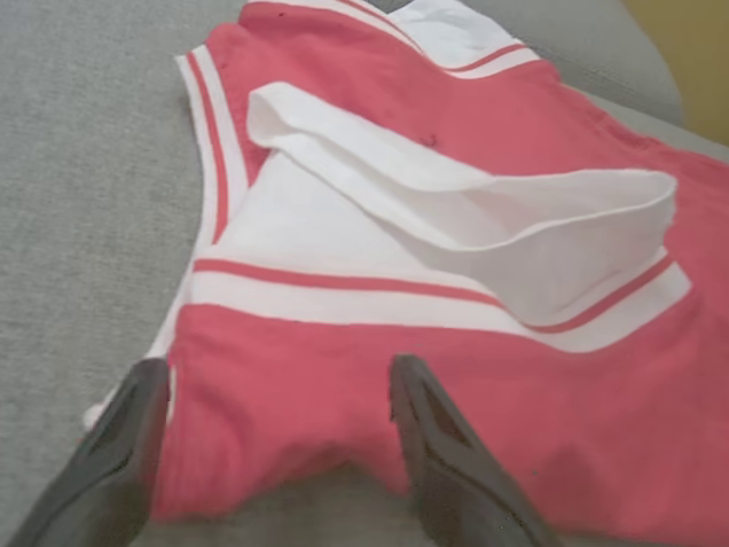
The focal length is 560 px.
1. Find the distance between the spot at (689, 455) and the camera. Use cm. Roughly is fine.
17 centimetres
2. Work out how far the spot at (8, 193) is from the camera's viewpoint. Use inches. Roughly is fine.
5 inches
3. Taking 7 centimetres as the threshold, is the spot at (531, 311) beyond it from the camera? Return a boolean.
true
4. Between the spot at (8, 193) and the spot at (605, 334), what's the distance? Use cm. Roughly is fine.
17 centimetres
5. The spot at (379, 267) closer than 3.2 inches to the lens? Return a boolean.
false
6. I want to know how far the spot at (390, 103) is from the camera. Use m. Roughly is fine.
0.23 metres
